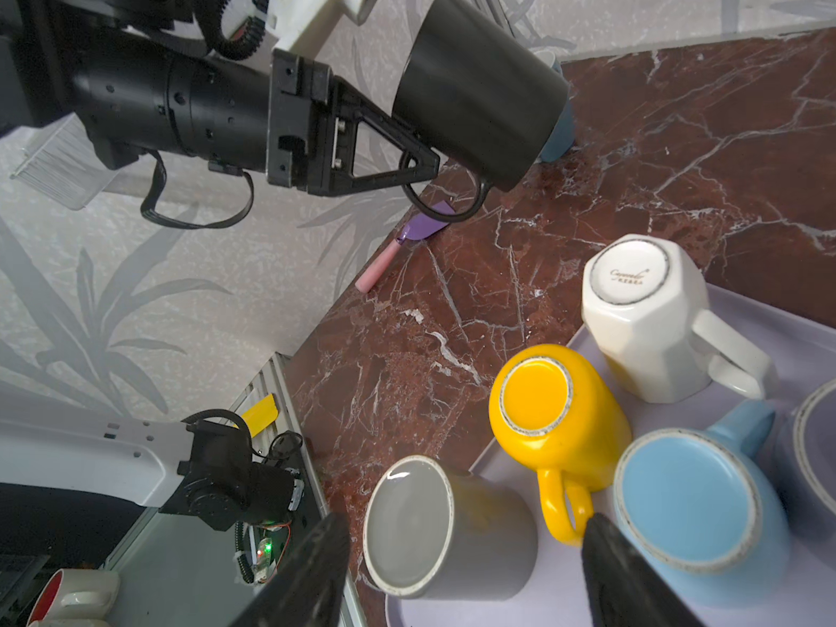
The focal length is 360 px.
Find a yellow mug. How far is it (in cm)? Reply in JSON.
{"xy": [560, 425], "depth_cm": 21.7}
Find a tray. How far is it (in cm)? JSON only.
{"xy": [820, 605], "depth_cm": 19.2}
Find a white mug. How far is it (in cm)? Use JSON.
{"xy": [670, 347], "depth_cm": 22.2}
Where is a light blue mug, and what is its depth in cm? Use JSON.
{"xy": [699, 509], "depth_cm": 15.9}
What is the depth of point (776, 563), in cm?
16.1
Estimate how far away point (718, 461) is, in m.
0.16
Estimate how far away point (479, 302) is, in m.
0.46
